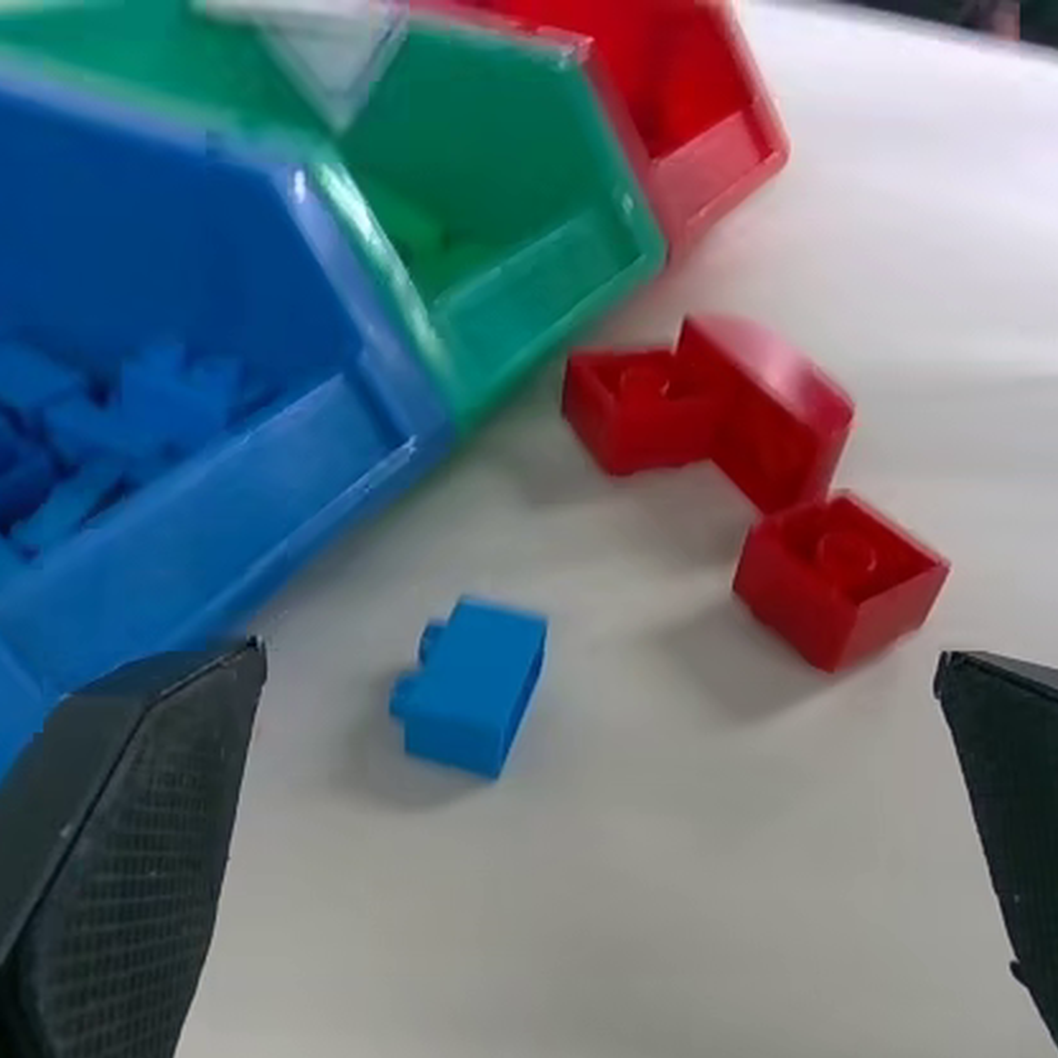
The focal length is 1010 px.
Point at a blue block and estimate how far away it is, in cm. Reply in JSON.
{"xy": [474, 687], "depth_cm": 18.5}
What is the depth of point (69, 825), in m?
0.063
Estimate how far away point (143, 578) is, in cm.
16.4
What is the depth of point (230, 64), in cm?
31.3
